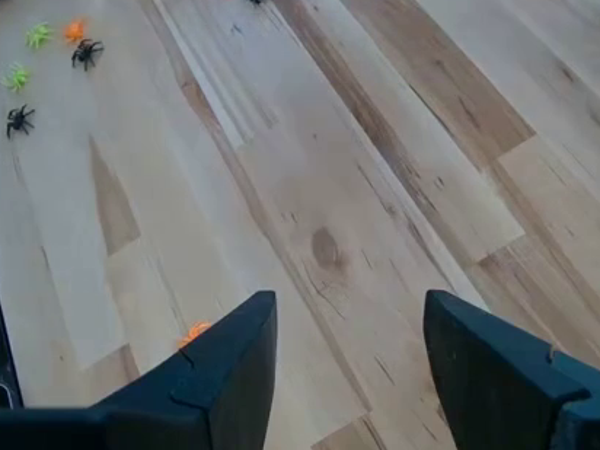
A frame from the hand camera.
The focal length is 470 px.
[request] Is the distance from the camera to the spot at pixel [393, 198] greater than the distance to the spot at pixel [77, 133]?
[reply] no
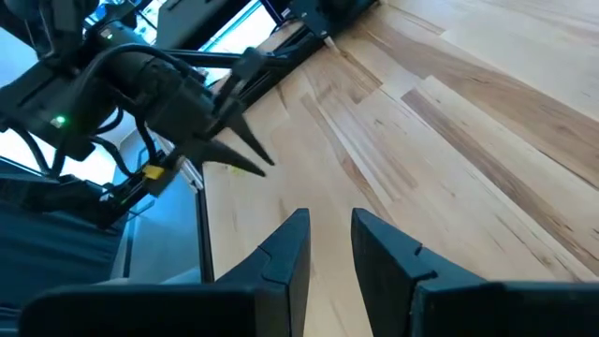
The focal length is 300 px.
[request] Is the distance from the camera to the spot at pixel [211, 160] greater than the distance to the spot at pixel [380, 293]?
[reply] yes
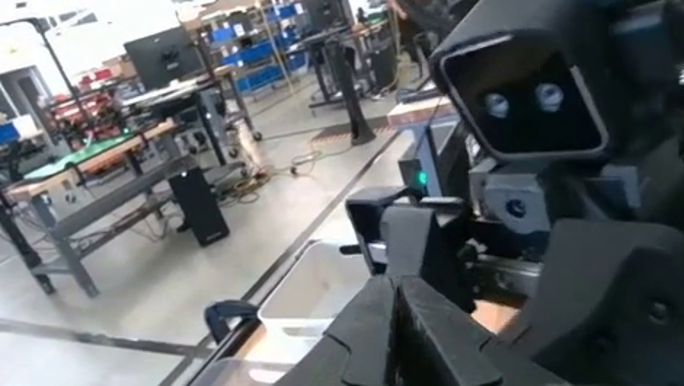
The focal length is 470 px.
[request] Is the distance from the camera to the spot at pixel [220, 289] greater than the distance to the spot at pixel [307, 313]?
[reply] yes
